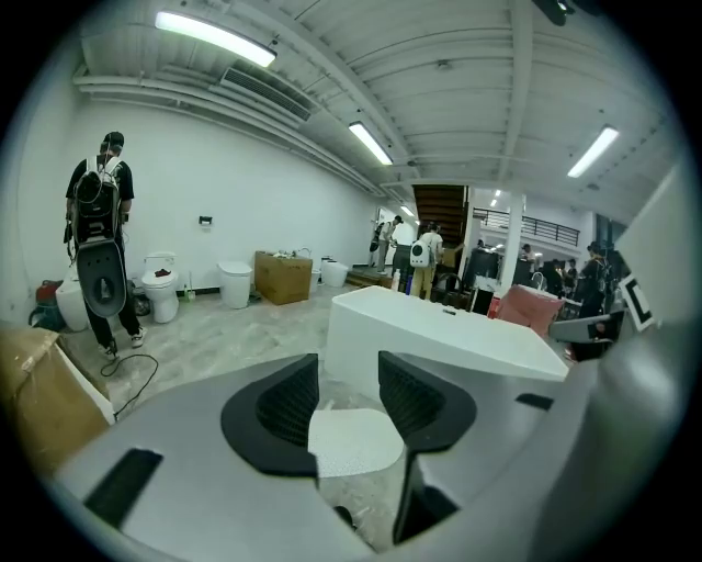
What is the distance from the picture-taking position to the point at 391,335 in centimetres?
83.5

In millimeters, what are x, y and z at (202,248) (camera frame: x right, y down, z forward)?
(-2006, -380, 1796)

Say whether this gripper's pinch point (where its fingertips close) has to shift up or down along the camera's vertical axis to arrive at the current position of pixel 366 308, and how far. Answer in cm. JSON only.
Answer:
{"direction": "down", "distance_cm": 14.6}

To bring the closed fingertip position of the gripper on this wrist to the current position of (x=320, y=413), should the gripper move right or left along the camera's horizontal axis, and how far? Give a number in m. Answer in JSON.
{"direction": "left", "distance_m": 0.170}

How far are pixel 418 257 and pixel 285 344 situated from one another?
7.297ft

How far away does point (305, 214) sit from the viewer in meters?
3.071

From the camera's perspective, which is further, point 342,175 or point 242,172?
point 342,175

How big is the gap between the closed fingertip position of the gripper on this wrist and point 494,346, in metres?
0.969

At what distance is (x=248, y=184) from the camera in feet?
6.820

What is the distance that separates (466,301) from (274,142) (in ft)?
14.895

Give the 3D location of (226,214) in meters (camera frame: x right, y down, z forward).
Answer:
(-1.754, -0.882, 1.954)

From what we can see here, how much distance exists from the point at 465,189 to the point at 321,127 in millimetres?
3516

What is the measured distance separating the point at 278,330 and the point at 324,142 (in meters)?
3.294

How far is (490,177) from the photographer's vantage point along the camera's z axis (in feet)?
8.398

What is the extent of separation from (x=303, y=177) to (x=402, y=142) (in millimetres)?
1862

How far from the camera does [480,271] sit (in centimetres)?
287.7

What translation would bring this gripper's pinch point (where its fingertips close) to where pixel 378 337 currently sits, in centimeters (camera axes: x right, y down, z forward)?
(15.3, 28.4, 76.6)

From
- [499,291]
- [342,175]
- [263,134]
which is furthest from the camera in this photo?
[342,175]

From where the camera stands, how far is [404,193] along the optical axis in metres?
4.586

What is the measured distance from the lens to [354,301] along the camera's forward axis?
43.39 inches

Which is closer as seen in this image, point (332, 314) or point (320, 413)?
point (320, 413)

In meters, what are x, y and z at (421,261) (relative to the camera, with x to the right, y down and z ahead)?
(1.139, -0.235, 2.496)

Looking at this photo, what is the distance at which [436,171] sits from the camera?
10.158 feet

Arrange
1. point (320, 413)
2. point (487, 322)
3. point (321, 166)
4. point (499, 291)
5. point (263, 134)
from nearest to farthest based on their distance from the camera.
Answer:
point (320, 413)
point (487, 322)
point (263, 134)
point (499, 291)
point (321, 166)

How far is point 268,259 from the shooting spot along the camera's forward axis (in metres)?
2.184

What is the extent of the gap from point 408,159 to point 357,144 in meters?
1.067

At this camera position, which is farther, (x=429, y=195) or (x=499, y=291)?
(x=429, y=195)
